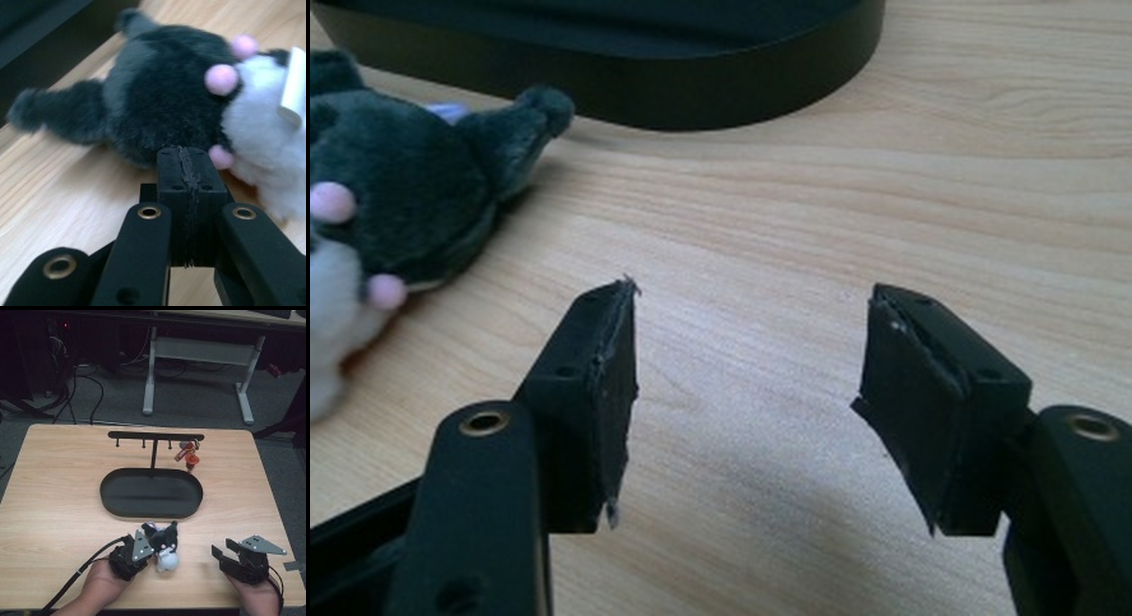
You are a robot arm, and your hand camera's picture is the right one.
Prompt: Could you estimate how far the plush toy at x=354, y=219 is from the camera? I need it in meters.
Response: 0.143 m

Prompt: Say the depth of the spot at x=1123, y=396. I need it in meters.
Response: 0.135 m

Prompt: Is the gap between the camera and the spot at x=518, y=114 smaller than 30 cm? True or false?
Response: true

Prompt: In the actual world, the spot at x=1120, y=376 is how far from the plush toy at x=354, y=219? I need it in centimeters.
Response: 19.7 cm

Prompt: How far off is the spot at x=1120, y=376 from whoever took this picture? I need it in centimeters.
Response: 13.8 cm

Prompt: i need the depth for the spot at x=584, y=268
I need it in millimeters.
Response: 174 mm

